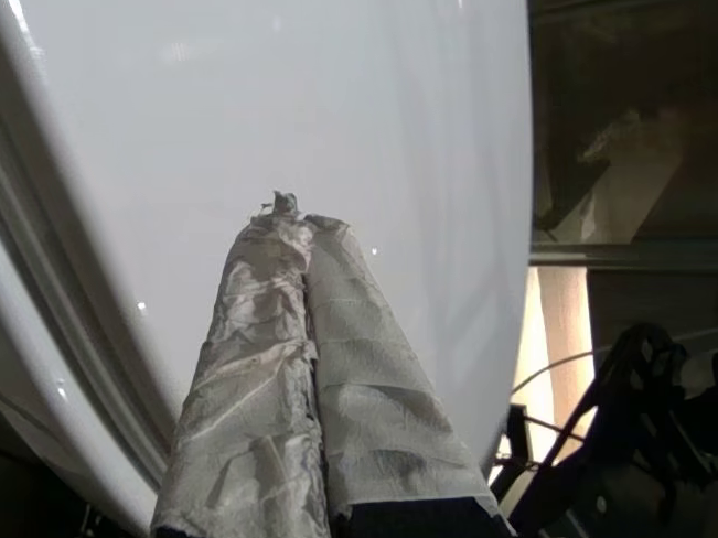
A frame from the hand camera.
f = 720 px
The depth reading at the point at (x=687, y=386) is 69.1 centimetres.
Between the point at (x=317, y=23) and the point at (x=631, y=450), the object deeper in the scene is the point at (x=631, y=450).
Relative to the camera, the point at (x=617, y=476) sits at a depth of 60.2 centimetres.
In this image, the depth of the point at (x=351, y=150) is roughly 29.6 centimetres.
